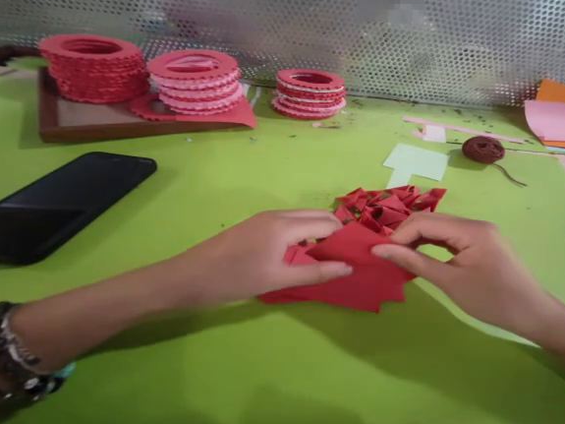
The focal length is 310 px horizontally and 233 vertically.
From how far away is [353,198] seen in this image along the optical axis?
317 mm

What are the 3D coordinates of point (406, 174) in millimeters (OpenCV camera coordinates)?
(159, -61, 373)

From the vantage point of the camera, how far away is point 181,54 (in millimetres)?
447

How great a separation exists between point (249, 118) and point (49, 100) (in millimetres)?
256

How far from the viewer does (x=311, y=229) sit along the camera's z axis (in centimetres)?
19.7

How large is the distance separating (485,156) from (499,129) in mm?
211

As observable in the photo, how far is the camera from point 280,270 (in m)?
0.194

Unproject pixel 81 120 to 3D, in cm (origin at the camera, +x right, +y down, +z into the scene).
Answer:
(-25.2, -15.6, 42.9)

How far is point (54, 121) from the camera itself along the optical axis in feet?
1.404

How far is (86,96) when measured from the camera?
17.84 inches

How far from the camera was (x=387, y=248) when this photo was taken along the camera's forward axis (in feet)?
0.625

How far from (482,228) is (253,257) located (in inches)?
5.41

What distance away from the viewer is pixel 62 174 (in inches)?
13.69

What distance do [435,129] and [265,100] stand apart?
0.310 metres

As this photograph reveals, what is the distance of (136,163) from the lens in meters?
0.363

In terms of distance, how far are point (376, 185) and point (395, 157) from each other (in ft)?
0.279

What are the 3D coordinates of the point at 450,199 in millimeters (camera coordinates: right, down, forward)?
(196, -17, 336)
